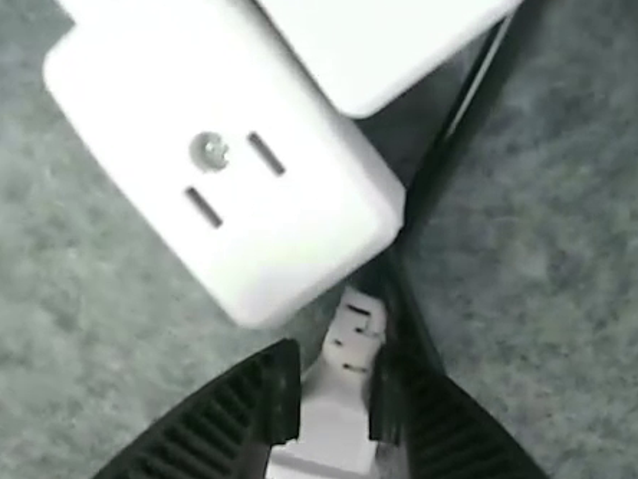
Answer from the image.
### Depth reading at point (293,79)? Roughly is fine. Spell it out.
nine centimetres

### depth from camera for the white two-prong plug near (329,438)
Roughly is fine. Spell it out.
twelve centimetres

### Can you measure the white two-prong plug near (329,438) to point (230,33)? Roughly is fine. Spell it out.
seven centimetres

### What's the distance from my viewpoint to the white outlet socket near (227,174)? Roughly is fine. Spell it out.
nine centimetres

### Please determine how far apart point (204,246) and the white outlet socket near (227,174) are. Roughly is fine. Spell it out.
one centimetre

